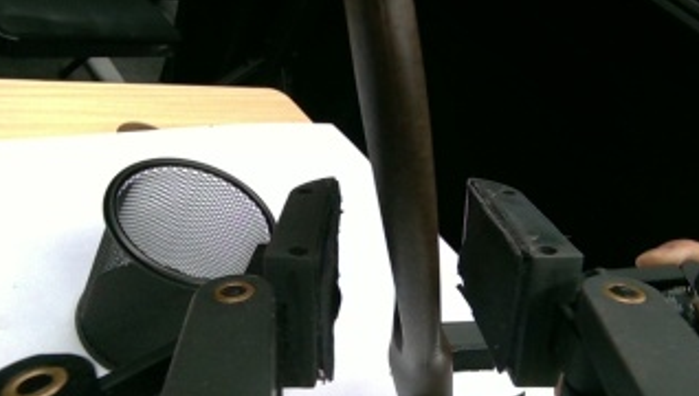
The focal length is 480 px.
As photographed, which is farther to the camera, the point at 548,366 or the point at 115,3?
the point at 115,3

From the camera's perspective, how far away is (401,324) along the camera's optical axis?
108mm

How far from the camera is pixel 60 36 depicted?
0.892m

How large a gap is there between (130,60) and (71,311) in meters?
1.566

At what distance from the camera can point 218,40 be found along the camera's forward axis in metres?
1.506

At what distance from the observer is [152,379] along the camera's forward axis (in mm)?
70

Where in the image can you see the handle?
[405,177]

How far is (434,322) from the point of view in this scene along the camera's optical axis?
0.340ft

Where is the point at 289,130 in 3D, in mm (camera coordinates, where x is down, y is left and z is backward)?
(-78, 70, -566)

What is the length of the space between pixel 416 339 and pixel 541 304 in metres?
0.036

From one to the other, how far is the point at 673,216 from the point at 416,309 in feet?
3.233

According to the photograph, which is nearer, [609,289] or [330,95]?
[609,289]

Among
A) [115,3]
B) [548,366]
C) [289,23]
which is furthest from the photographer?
[289,23]

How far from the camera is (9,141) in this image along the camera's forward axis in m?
0.354

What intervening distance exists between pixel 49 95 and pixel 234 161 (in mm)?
170

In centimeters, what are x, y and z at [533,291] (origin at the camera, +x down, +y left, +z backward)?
(1.6, -3.2, -8.0)

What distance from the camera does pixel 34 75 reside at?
4.551 ft

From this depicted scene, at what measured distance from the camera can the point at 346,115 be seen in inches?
55.27
